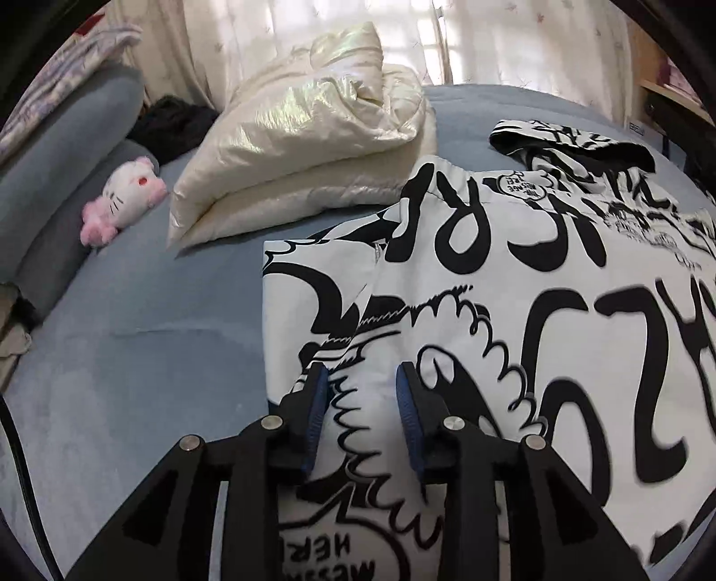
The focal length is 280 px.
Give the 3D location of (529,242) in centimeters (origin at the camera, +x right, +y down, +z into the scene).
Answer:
(11.0, -3.9, 14.8)

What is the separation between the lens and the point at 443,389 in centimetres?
11.4

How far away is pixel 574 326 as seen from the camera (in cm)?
11.3

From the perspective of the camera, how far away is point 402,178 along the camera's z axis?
8.31 inches

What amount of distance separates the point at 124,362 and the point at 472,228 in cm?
29.2

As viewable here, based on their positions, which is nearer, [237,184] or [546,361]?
[546,361]

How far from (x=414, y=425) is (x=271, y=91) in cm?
29.4

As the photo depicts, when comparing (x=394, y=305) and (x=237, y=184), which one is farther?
(x=237, y=184)

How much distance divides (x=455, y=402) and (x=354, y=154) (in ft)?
0.616

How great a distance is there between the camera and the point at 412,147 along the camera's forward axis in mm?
206

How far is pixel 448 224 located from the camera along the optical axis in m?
0.171

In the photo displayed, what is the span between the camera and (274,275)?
167mm

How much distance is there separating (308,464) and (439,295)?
0.106 metres

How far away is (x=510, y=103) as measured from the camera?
0.494 meters

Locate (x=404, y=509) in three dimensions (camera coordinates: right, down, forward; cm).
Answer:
(1.8, 7.9, 8.3)

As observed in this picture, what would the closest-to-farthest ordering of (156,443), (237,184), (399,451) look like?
(399,451)
(156,443)
(237,184)

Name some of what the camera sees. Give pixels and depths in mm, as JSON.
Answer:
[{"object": "black-and-white graffiti-print hoodie", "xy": [515, 291], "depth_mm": 134}, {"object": "blue bed", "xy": [134, 358], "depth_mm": 172}, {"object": "cream puffer jacket", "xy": [304, 148], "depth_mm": 188}]

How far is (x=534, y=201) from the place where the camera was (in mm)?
178
